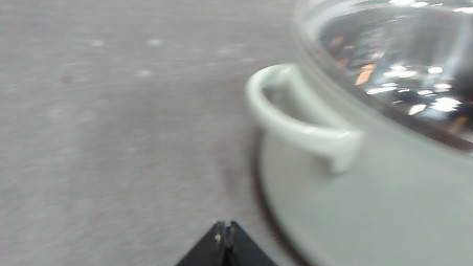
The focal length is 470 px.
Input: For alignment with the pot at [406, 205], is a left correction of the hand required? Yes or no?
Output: no
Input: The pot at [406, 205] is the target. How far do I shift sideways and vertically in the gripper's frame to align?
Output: 3.4 inches to the right, 1.4 inches down
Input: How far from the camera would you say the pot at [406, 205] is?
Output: approximately 8.8 inches
